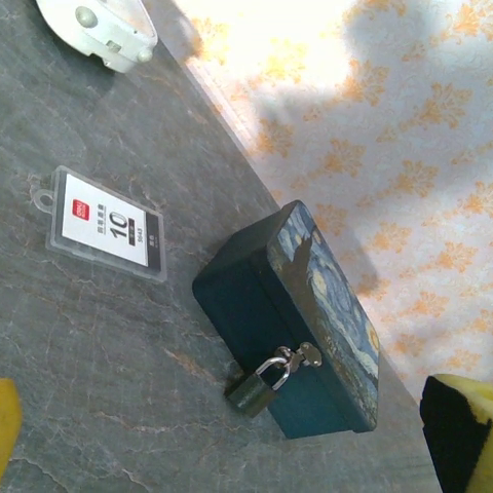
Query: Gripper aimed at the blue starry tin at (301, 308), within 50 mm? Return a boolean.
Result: false
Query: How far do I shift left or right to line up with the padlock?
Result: 28 mm right
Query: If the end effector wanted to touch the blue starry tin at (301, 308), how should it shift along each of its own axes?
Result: 59 mm right, 94 mm down, 175 mm forward
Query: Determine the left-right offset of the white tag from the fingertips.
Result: 74 mm left
